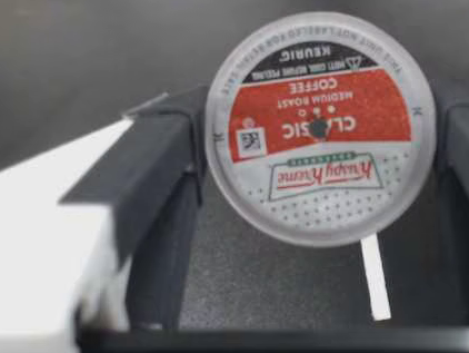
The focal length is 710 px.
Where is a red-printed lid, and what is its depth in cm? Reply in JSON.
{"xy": [321, 135], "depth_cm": 11.4}
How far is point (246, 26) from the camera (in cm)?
54.1
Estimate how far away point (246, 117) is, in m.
0.115
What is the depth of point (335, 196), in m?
0.114
